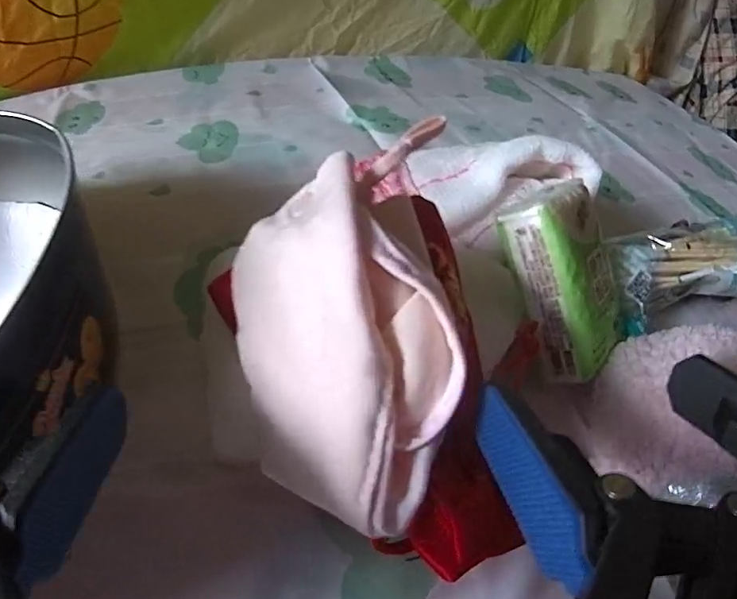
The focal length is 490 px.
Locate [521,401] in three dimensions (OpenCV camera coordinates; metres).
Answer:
(0.035, 0.023, 0.106)

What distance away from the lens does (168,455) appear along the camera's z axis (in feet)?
0.482

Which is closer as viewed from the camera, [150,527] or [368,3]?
[150,527]

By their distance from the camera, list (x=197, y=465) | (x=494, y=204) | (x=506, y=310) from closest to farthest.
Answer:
(x=197, y=465) < (x=506, y=310) < (x=494, y=204)

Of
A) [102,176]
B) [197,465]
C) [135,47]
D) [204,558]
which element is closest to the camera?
[204,558]

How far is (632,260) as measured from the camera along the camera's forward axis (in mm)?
198

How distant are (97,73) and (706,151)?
628 millimetres

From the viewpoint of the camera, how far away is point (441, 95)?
0.406 metres

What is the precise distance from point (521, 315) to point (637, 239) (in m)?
0.088

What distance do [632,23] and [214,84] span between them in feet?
1.744

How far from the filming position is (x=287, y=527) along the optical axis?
0.136m

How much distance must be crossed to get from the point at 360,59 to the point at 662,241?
35.6cm

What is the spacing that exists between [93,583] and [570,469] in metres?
0.131

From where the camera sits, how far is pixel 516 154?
0.679 ft

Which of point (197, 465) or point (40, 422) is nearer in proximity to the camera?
point (40, 422)

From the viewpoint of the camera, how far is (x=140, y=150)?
11.40 inches

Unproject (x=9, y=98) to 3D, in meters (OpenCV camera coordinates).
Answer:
(-0.332, -0.185, 0.334)

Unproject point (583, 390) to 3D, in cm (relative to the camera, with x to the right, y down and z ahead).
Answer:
(8.7, 3.8, 18.1)

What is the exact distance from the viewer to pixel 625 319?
0.630 feet

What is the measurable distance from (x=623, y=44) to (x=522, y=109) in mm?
293

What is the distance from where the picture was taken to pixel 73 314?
0.422 feet

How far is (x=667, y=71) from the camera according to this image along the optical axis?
57.9cm

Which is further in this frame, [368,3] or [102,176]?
[368,3]
